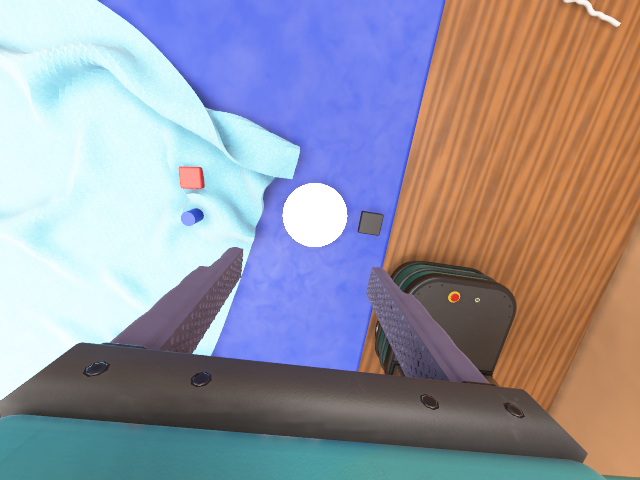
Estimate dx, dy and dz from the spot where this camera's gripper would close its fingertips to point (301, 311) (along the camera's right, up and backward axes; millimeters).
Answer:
(-22, -99, -248)

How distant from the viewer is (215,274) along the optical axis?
0.482 ft

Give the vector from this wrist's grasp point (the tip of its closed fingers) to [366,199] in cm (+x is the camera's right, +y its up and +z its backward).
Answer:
(8.3, 8.9, -20.4)

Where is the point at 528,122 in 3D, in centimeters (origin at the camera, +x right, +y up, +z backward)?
(90.8, 51.1, -113.6)

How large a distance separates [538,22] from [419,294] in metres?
1.184

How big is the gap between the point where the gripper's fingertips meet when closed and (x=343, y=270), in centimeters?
23.9

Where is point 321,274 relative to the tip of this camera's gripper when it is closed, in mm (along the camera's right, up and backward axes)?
(13, -33, -232)

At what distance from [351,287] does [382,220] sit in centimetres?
12.6

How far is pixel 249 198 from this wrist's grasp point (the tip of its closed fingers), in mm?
227

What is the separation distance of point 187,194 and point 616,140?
1762 millimetres

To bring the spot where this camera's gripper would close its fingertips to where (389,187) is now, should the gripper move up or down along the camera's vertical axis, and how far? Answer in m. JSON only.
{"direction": "up", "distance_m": 0.107}

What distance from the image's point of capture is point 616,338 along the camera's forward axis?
1.294m

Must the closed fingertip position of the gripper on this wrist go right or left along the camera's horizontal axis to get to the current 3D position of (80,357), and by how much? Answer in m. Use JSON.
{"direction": "left", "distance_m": 0.048}

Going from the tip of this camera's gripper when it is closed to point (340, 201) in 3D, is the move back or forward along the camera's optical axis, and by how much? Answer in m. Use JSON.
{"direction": "forward", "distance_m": 0.195}

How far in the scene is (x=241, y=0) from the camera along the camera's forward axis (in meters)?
0.338

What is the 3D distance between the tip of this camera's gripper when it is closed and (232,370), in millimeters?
139

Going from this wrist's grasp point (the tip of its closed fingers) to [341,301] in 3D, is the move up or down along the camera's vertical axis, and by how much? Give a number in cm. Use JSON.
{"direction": "down", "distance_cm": 8.2}

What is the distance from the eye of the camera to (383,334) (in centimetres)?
122.0

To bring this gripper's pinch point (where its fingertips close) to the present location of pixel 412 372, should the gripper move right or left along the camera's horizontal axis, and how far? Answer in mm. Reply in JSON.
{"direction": "right", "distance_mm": 53}

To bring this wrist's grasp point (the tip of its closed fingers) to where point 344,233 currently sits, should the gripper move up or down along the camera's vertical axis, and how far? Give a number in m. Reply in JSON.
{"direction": "up", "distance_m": 0.036}
